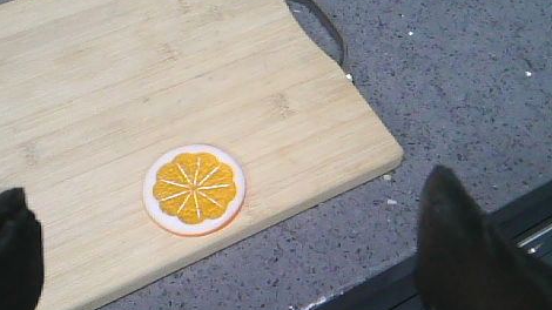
Estimate depth: the orange slice at <193, 188>.
Answer: 326 mm
How wide must the gripper open to fit around the orange slice at <193, 188>?
Answer: 57 mm
